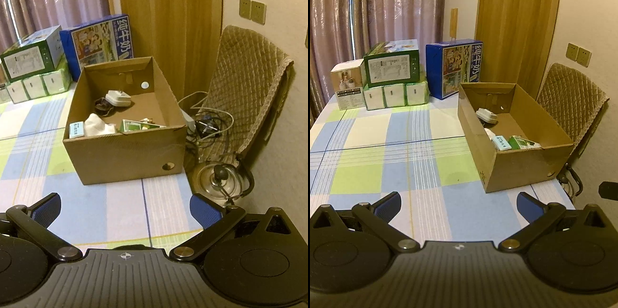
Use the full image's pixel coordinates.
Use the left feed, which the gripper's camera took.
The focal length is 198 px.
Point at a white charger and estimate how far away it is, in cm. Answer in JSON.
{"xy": [118, 98], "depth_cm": 56.1}
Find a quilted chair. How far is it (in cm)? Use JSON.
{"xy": [248, 91], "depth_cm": 65.9}
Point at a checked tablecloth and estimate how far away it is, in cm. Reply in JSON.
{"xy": [15, 149], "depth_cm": 52.8}
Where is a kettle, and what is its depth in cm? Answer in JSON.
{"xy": [221, 181], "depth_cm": 53.0}
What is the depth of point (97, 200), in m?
0.387
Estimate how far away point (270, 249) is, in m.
0.048
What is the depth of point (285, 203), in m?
0.590
